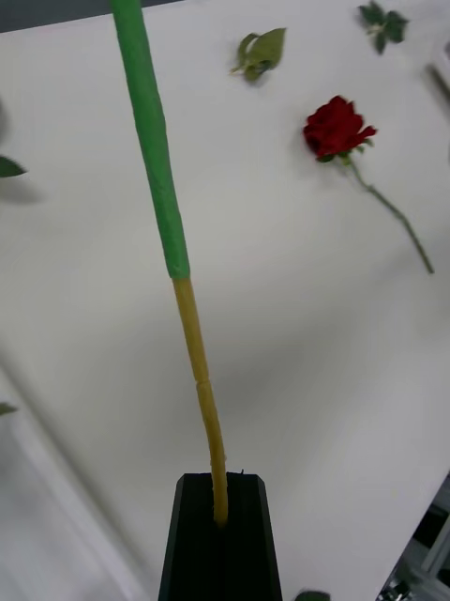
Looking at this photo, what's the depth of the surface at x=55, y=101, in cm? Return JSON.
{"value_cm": 38.5}
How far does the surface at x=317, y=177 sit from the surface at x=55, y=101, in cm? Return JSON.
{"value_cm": 33.8}
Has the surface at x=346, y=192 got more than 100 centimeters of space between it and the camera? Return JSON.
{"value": false}
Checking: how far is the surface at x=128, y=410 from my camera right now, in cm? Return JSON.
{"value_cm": 34.4}
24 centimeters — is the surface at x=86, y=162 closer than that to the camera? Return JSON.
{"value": false}
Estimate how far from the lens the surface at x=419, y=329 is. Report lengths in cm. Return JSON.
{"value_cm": 52.7}
